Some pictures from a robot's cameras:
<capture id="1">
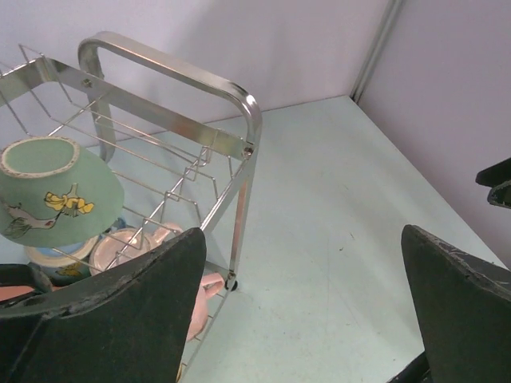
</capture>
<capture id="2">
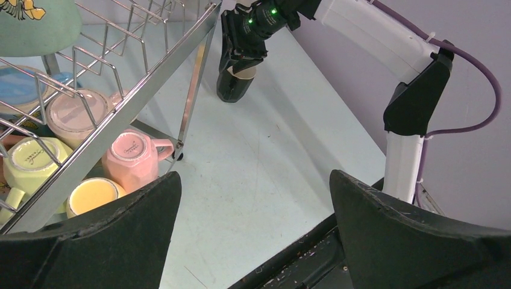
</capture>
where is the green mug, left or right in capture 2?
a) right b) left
b
